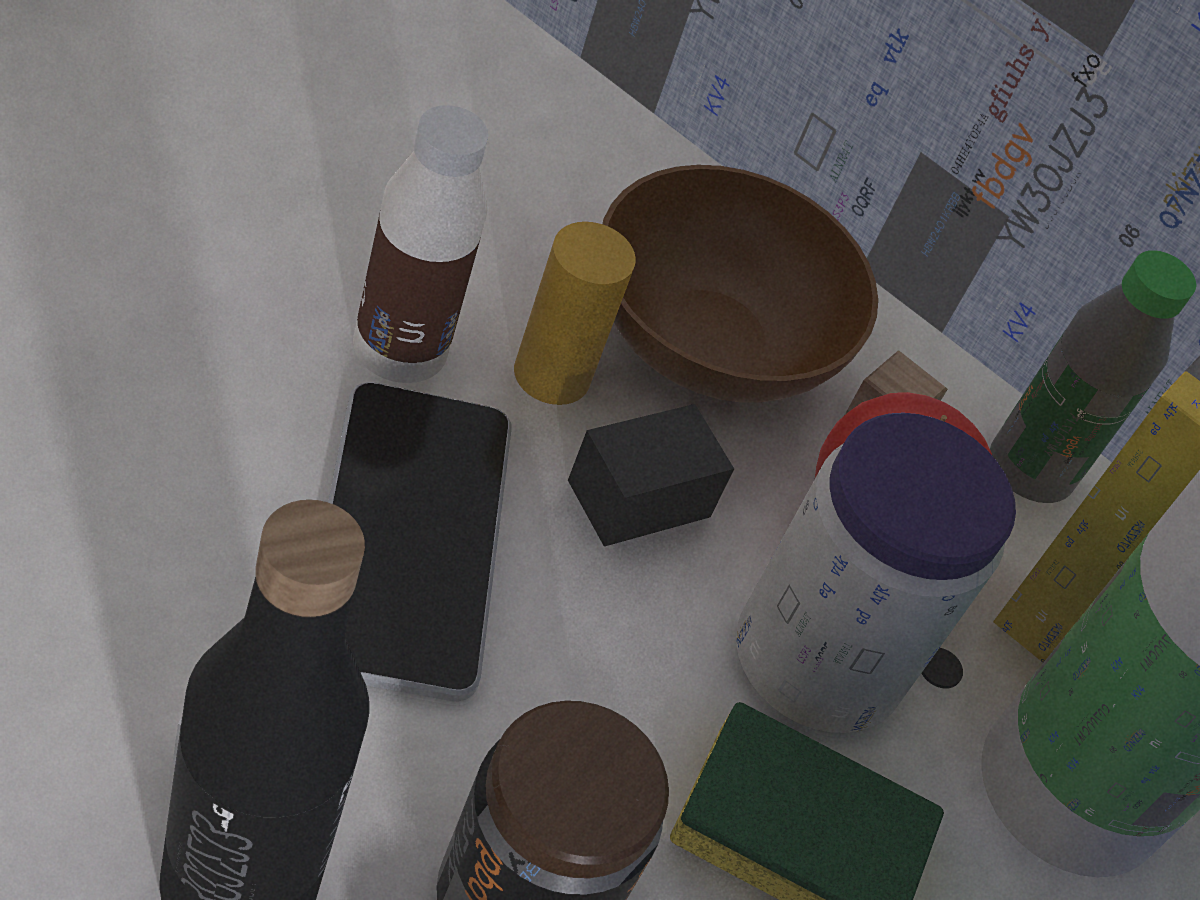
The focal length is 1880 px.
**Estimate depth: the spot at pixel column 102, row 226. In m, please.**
Roughly 0.906 metres.

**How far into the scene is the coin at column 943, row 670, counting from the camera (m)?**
Roughly 0.862 metres.

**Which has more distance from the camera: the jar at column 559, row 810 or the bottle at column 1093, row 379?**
The bottle.

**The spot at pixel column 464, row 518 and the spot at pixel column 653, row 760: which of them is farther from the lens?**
The spot at pixel column 464, row 518.

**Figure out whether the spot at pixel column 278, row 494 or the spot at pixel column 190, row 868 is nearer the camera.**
The spot at pixel column 190, row 868.

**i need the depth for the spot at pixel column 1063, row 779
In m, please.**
Roughly 0.779 metres.

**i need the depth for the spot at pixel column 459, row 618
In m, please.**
Roughly 0.808 metres.

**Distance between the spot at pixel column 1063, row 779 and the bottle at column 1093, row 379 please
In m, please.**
Roughly 0.199 metres.

